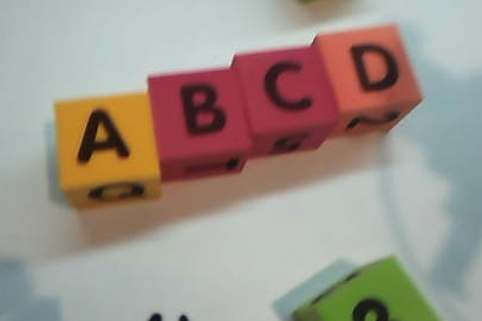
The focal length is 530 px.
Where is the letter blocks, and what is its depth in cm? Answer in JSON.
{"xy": [240, 119], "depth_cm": 28.9}
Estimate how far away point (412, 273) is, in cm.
31.7
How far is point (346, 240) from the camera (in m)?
0.321
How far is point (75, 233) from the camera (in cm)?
30.9
